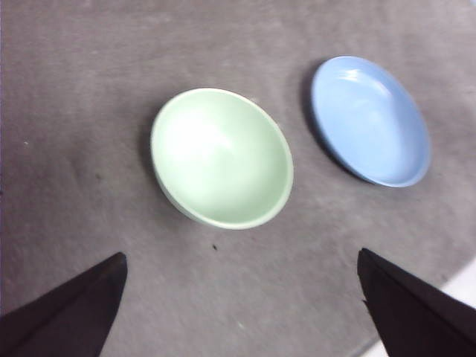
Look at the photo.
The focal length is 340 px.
which nearer the bowl near [222, 157] vs the plate near [370, 120] = The bowl
the bowl near [222, 157] width, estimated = 14.2 centimeters
